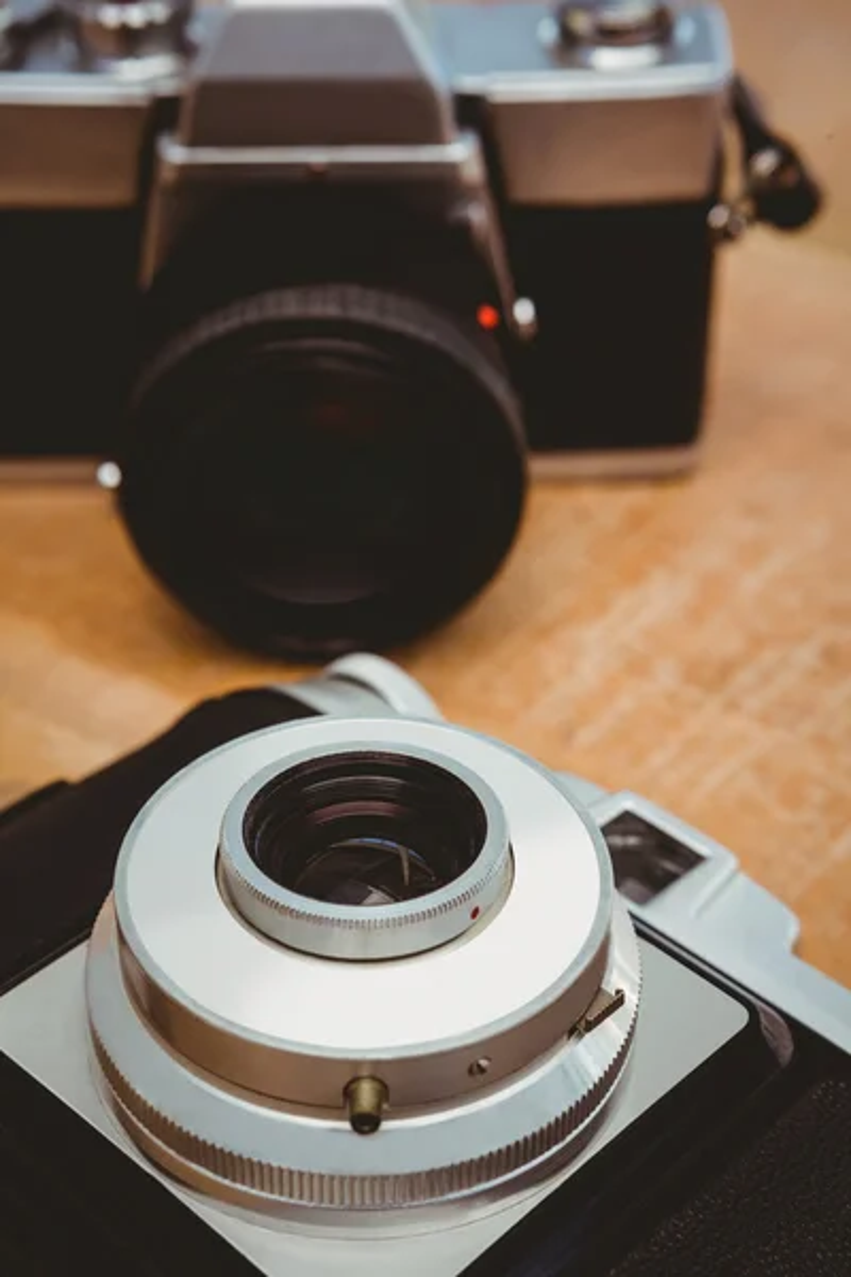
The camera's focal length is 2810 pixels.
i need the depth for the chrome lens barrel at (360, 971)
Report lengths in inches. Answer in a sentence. From the viewpoint of this photo, the chrome lens barrel at (360, 971) is 11.7 inches away.
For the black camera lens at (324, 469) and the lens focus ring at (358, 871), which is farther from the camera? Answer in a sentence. Seen from the camera, of the black camera lens at (324, 469) and the lens focus ring at (358, 871) the further one is the black camera lens.
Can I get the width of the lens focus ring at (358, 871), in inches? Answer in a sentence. The physical width of the lens focus ring at (358, 871) comes out to 1.3 inches.
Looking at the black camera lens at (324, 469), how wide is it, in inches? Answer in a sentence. To grasp the black camera lens at (324, 469), the gripper must open about 2.4 inches.
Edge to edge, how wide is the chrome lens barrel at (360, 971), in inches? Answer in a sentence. The physical width of the chrome lens barrel at (360, 971) comes out to 2.3 inches.
